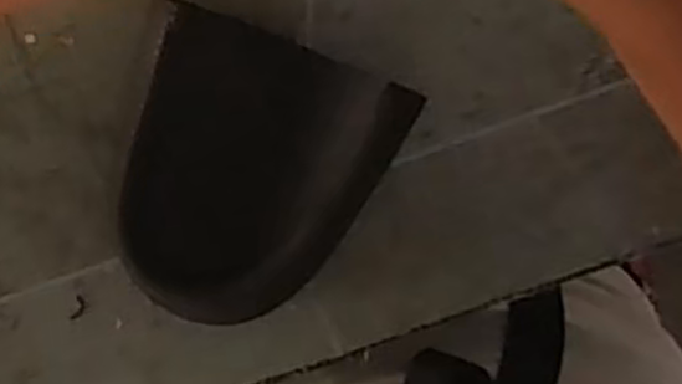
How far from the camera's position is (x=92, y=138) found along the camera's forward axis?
35.8 cm

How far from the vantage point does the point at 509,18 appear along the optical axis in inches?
14.40

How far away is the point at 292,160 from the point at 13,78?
112mm

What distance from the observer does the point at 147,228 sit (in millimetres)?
336

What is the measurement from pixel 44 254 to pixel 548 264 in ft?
0.633

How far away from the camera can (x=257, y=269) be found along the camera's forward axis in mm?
342

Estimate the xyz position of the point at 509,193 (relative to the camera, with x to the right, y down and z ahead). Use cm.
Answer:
(6.3, 0.0, 37.3)

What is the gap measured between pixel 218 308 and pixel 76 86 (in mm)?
99

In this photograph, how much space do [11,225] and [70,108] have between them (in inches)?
2.01

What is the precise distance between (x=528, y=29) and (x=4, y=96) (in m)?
0.199

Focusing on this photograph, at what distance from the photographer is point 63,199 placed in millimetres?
361

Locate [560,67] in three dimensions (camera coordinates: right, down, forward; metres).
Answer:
(0.082, -0.047, 0.370)

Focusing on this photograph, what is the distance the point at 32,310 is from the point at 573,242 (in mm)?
208

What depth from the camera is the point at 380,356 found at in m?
0.407

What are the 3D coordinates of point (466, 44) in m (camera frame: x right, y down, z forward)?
(0.046, -0.055, 0.365)

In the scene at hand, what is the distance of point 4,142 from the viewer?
1.173ft

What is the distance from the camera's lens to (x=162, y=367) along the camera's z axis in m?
0.369

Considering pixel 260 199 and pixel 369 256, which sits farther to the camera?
pixel 369 256

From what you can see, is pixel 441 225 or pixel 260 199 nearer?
pixel 260 199

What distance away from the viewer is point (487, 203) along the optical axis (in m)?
0.373
